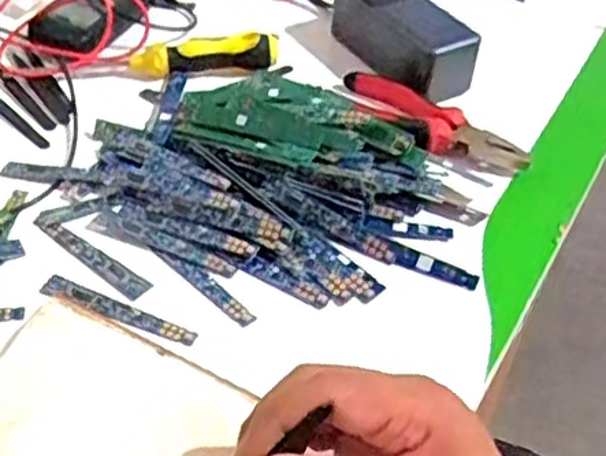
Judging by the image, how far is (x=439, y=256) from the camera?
1.673 ft

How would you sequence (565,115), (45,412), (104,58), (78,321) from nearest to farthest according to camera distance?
(45,412)
(78,321)
(104,58)
(565,115)

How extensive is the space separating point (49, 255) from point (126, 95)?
0.175 metres

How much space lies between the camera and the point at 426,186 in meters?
0.547

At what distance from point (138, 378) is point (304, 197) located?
0.547ft

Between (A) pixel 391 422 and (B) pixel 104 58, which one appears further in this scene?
(B) pixel 104 58

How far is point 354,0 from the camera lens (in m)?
0.686

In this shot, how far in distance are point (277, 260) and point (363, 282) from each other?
0.054 m

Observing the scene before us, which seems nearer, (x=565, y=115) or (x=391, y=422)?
(x=391, y=422)

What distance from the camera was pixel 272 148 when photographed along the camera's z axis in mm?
543

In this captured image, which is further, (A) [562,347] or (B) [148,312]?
(A) [562,347]

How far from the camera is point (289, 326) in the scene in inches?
18.55

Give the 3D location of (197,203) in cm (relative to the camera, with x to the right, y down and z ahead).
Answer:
(-6.7, -1.6, 51.8)

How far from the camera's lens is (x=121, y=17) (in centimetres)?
66.3

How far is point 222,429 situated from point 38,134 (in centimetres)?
29.1

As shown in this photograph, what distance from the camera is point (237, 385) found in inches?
16.75

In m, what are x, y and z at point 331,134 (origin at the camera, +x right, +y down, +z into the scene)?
(0.019, -0.062, 0.548)

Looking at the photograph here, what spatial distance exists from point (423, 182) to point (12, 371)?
286 millimetres

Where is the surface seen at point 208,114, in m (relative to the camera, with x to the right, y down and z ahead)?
(-0.067, -0.080, 0.574)

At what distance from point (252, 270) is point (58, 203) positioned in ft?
0.466

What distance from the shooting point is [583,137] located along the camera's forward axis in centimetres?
79.7

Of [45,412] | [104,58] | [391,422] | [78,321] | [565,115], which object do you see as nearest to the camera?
[391,422]

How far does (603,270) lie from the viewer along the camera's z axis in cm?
141.7
